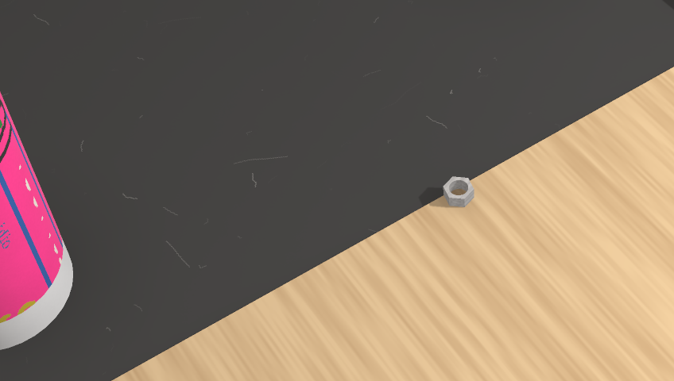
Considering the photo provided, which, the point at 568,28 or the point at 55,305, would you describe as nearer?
the point at 55,305

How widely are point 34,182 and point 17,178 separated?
17 mm

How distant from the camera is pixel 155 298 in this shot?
1.564 feet

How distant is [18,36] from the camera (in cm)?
56.4

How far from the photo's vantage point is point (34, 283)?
0.46 m

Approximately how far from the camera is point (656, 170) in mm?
489

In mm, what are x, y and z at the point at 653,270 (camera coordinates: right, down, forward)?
(108, 27, 463)

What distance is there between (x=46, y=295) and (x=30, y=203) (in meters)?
0.04

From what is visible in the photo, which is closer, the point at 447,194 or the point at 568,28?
the point at 447,194

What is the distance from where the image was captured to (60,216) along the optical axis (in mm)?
503

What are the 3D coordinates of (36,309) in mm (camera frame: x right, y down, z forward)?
(-102, 41, 464)

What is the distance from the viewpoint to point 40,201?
0.45 metres

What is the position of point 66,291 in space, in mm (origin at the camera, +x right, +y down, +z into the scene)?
(-95, 36, 478)

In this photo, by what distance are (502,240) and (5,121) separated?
0.572 feet

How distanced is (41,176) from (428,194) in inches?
5.77

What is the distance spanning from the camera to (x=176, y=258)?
1.596 ft

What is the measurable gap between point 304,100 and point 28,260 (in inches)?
5.24

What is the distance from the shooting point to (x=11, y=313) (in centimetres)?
45.7

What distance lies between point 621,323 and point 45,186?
0.715ft

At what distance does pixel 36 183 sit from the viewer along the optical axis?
1.470 ft

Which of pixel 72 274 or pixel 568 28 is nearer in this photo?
pixel 72 274
